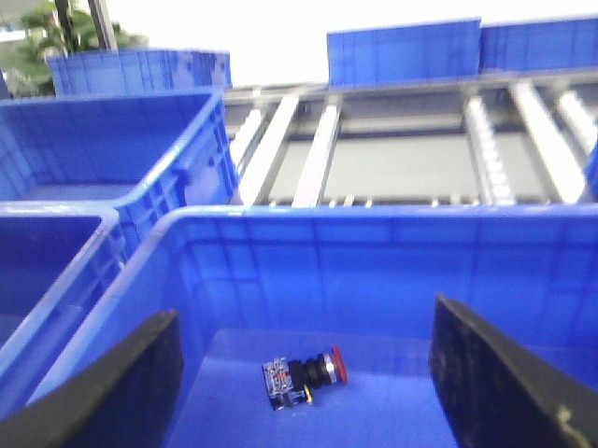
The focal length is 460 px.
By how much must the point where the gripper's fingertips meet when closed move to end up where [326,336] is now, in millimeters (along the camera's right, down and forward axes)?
(30, 100, 378)

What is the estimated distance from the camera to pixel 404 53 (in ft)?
4.391

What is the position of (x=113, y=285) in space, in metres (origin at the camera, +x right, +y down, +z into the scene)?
(-0.144, 0.057, 0.366)

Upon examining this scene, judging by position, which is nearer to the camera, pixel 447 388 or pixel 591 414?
pixel 591 414

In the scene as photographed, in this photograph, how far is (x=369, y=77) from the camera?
137.9cm

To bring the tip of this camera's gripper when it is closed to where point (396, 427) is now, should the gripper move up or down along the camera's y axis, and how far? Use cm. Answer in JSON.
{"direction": "down", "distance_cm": 15.6}

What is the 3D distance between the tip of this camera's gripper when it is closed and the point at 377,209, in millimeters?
296

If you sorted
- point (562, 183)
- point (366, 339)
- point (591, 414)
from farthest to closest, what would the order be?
point (562, 183) → point (366, 339) → point (591, 414)

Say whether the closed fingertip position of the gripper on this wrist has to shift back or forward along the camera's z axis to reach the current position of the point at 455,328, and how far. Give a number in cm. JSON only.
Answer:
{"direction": "back", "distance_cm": 1.7}

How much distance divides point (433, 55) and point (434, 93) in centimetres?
38.7

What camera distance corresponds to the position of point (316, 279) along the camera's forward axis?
452 millimetres

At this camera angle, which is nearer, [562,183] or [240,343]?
[240,343]

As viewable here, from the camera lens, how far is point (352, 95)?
1.038 meters

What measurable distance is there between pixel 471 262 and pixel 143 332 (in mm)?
362

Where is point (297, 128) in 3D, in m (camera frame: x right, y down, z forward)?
(0.004, -0.195, 1.054)

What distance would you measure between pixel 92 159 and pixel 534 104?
0.831 meters

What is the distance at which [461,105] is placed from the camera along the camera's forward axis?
1.007 m

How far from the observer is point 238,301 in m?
0.490

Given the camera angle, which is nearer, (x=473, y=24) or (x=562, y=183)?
(x=562, y=183)

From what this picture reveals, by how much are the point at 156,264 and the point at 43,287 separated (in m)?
0.226

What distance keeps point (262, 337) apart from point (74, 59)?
137.3cm

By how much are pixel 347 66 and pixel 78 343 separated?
121.7 cm

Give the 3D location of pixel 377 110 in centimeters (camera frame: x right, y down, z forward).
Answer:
(18.4, -23.3, 104.4)

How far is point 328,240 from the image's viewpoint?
0.421m

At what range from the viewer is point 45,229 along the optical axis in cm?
48.3

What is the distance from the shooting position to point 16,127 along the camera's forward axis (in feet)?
2.686

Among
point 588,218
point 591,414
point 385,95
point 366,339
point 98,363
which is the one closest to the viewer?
point 591,414
